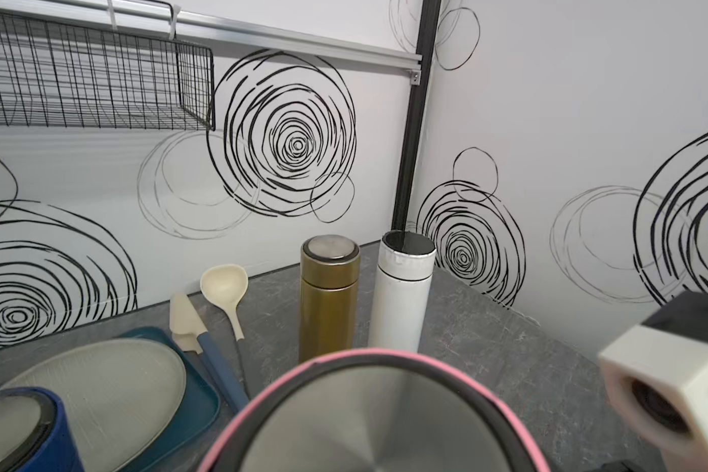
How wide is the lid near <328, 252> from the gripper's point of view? approximately 5.8 cm
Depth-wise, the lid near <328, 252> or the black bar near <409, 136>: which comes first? the lid
